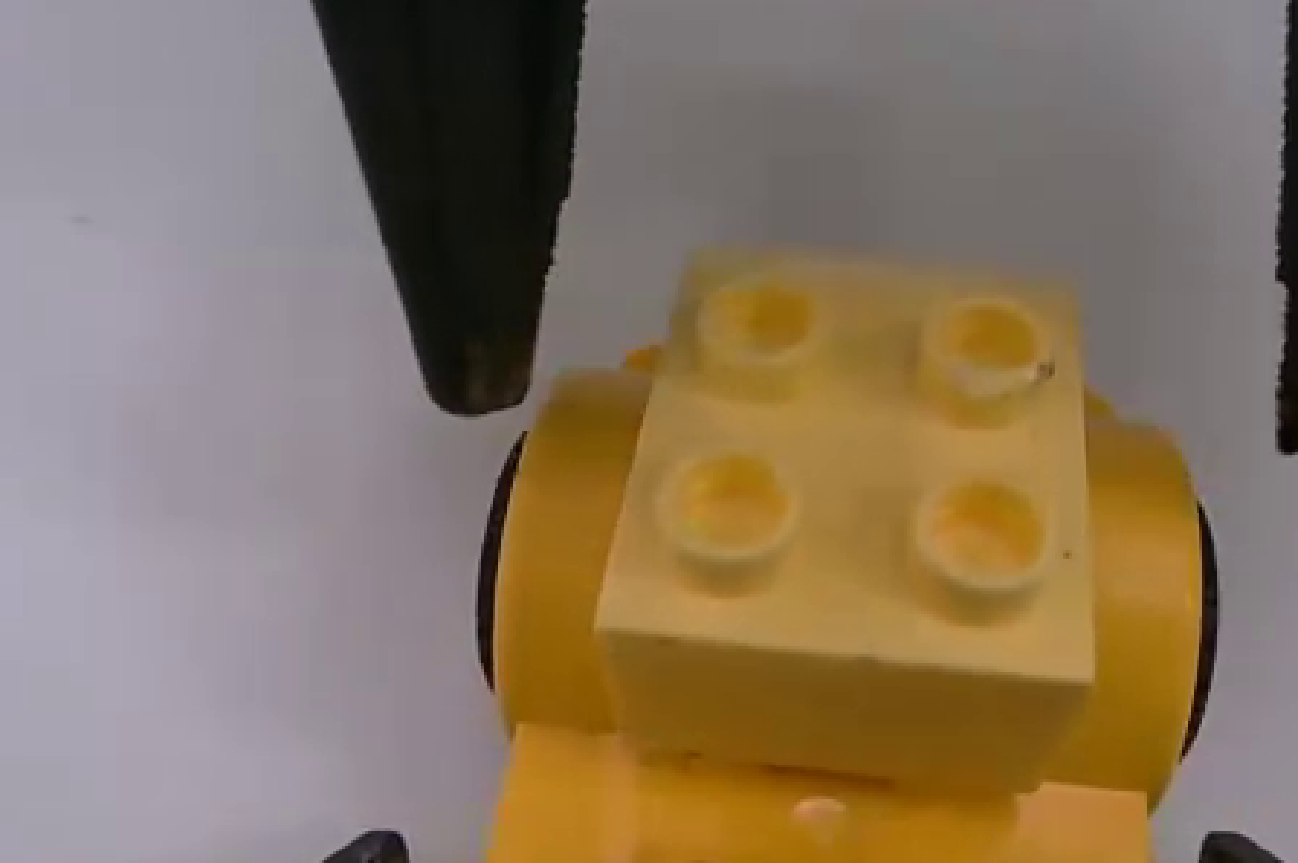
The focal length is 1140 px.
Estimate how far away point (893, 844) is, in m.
0.09
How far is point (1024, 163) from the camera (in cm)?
16.0
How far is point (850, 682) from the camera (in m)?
0.07
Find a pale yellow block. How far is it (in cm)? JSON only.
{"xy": [844, 537], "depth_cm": 7.8}
